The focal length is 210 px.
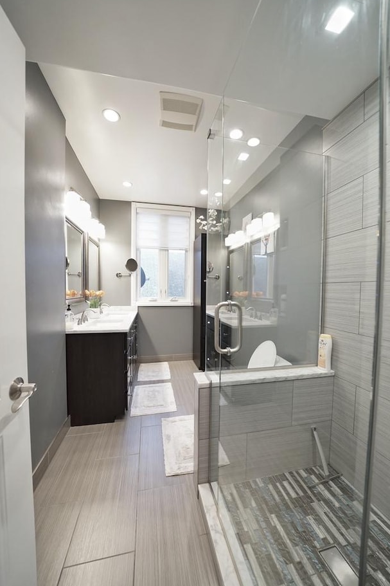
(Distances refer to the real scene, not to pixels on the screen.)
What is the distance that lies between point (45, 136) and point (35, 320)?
130 centimetres

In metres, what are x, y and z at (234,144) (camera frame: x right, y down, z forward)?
(0.30, -1.13, 1.61)

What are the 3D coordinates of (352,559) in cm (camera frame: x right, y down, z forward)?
(46, 78, 63)

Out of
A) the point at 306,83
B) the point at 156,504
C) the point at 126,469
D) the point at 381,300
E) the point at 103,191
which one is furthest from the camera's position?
the point at 103,191

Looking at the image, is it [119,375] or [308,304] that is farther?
[119,375]

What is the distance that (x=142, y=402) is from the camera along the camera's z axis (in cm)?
242

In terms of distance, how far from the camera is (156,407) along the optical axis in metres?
2.31

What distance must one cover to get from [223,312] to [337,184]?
3.33 ft

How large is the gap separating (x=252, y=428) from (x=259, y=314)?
72 centimetres

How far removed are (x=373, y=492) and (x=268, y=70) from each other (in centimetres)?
176

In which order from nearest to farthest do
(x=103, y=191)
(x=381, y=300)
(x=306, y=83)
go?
(x=381, y=300) → (x=306, y=83) → (x=103, y=191)

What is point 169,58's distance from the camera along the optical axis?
3.57ft

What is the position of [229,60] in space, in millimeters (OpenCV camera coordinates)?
(180, -1207, 1100)

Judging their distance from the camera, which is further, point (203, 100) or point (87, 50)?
point (203, 100)

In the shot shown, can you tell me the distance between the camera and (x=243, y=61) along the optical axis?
1078 millimetres

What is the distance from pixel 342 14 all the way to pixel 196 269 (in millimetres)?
2849

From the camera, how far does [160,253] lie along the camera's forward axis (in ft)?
12.7

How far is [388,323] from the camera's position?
2.10ft

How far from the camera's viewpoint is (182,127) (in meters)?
1.87

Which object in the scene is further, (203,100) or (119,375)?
(119,375)

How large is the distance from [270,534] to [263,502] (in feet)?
0.39

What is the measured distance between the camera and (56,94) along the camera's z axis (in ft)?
5.27

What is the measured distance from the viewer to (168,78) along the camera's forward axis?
3.94 ft
